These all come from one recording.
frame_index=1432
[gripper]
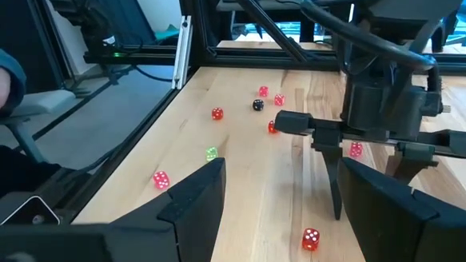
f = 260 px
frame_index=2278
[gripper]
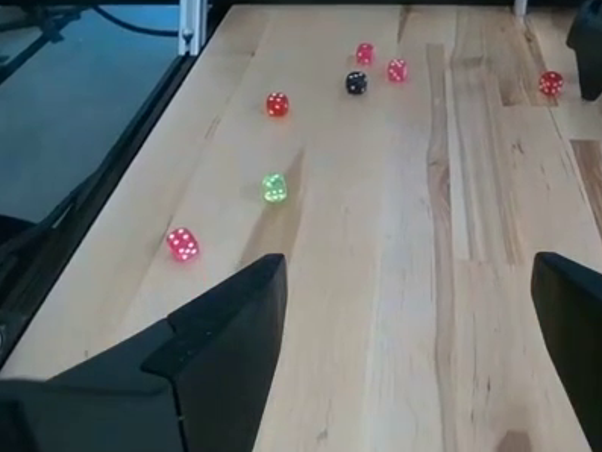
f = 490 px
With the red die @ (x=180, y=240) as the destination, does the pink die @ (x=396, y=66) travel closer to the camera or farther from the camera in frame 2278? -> Closer
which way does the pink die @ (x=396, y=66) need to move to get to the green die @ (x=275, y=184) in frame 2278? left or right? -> Left
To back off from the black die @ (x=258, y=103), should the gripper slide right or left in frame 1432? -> Right
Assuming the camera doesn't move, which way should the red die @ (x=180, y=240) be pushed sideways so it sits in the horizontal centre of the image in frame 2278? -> Right
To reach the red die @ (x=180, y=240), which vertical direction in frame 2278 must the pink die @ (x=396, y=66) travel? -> Down
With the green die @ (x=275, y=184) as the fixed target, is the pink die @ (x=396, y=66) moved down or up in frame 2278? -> Down
